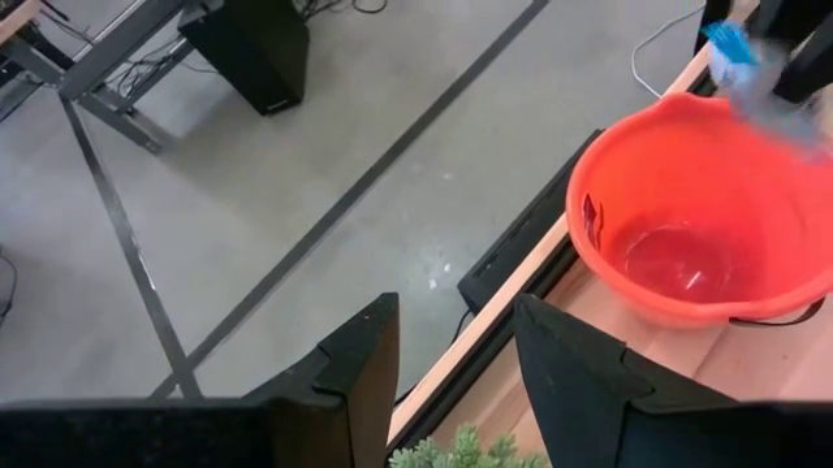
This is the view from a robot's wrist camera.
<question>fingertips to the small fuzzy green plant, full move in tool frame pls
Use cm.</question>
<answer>The small fuzzy green plant is 2.2cm right, 18.0cm down and 13.0cm forward.</answer>
